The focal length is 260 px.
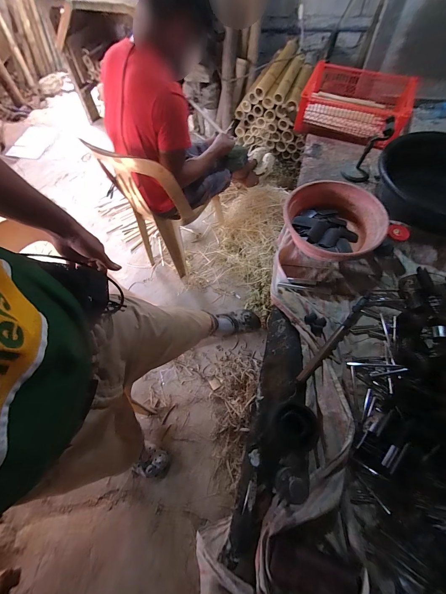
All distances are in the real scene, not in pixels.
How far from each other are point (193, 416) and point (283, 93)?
181.2 cm

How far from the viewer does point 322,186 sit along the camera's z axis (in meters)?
0.906

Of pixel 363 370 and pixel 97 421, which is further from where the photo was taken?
pixel 363 370

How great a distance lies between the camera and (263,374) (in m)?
0.719

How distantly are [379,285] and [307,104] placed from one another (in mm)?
869

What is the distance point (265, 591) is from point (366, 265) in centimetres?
85.3

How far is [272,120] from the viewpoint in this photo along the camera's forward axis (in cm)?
163.0

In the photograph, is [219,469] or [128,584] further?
[219,469]

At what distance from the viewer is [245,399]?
1.133m

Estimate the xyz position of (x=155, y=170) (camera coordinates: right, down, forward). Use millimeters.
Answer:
(-229, -430, 886)

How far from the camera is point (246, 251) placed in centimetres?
144.2

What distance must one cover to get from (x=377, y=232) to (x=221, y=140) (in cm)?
70.4

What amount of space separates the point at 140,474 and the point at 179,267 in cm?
96.9

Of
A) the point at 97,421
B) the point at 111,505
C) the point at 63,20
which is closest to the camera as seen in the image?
the point at 97,421

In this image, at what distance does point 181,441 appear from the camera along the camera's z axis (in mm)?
1123

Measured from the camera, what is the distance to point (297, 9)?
1524 millimetres

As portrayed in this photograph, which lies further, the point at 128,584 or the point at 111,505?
the point at 111,505

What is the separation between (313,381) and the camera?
68.5 cm

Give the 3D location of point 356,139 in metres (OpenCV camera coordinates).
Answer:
(0.574, -0.679, 1.126)

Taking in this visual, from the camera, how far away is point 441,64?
1.097 m

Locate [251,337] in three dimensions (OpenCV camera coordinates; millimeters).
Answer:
(140, 203, 1289)

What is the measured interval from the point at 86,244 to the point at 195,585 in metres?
1.059

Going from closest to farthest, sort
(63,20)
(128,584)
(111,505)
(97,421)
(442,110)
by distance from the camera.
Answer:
(97,421), (128,584), (111,505), (442,110), (63,20)
